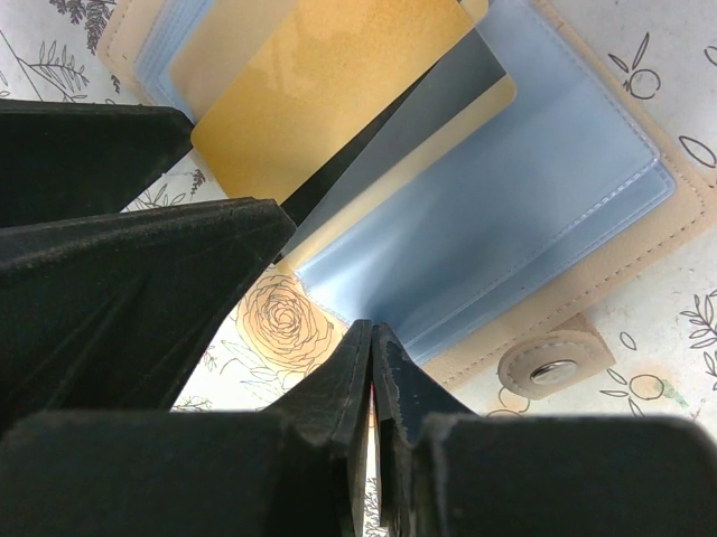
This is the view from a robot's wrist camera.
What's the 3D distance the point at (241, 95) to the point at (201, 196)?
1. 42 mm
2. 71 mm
1

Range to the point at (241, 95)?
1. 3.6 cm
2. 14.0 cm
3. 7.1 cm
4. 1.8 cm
2

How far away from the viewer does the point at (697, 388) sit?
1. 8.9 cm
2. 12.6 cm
2

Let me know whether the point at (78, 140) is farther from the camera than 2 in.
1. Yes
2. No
1

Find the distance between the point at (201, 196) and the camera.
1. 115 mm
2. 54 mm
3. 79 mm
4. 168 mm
4

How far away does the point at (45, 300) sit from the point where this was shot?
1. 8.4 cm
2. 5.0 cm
1

